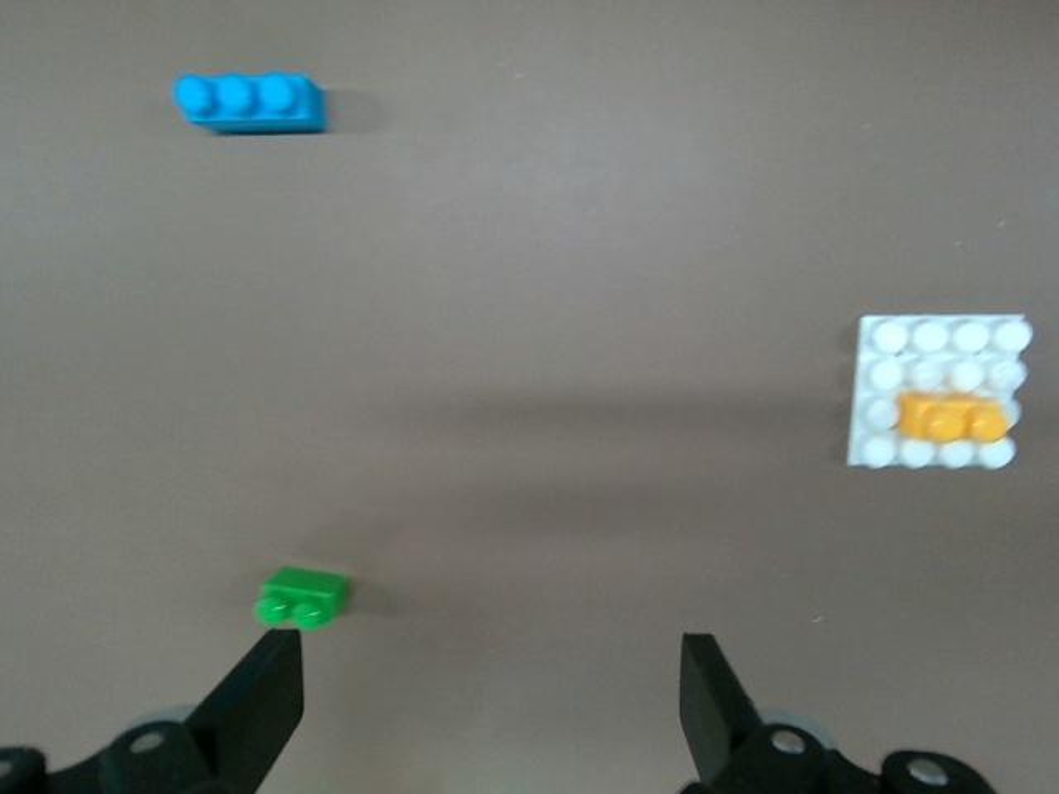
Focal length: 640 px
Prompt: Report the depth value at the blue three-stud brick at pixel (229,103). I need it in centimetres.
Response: Depth: 46.8 centimetres.

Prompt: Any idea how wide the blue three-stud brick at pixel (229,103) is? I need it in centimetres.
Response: I'd put it at 4.6 centimetres.

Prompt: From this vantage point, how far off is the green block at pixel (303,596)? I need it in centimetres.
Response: That's 55.7 centimetres.

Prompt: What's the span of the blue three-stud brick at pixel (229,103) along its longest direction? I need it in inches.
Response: Looks like 4.0 inches.

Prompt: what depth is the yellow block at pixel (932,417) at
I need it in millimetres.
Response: Looks like 493 millimetres.

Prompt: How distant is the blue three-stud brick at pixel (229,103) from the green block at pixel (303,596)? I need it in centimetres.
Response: Approximately 40.0 centimetres.

